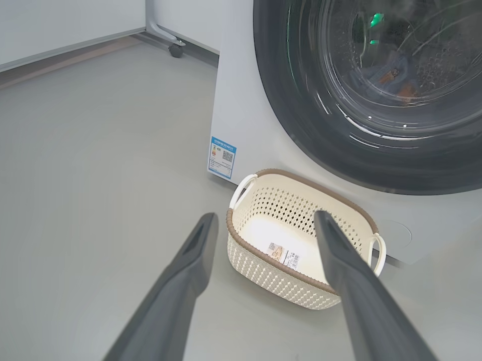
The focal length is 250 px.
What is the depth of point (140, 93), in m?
0.812
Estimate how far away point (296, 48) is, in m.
0.362
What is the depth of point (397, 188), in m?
0.411
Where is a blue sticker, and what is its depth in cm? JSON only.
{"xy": [223, 151], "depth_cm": 54.5}
